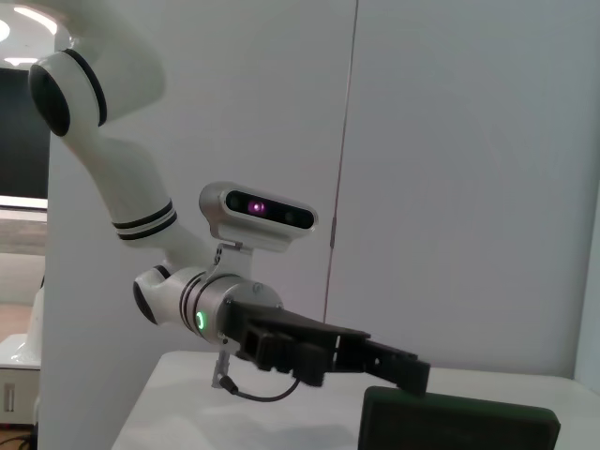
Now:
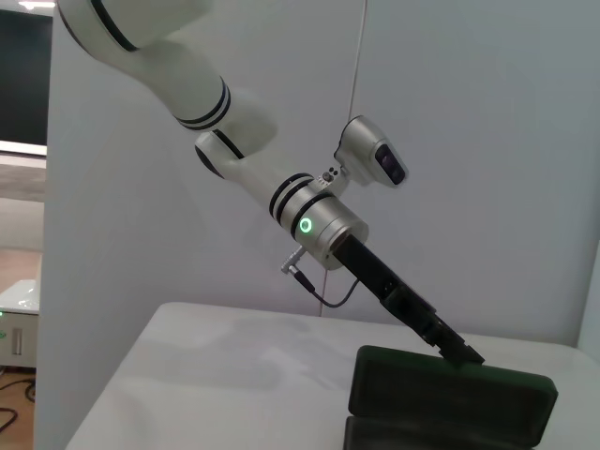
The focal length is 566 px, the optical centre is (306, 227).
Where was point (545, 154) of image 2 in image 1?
[529, 191]
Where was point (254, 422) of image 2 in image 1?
out of view
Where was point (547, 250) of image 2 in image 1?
[537, 284]
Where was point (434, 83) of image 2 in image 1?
[419, 129]
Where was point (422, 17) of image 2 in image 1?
[405, 68]
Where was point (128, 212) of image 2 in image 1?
[128, 264]
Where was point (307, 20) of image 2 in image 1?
[297, 74]
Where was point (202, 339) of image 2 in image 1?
[206, 388]
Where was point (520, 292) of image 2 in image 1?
[515, 326]
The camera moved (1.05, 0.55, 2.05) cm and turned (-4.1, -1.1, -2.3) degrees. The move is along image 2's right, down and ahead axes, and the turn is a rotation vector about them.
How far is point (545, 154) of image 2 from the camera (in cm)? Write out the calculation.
Same point in image 1: (529, 191)
Lens distortion: small
Without the rotation = (529, 191) rotated by (4.1, 1.1, 2.3) degrees = (545, 159)
Parallax in y = 159 − 154 = 5 px, too small to triangulate
Estimated depth ≈ 80.6 cm
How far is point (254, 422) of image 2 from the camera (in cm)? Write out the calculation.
Same point in image 1: out of view, so can't triangulate
Estimated depth ≈ 48.5 cm
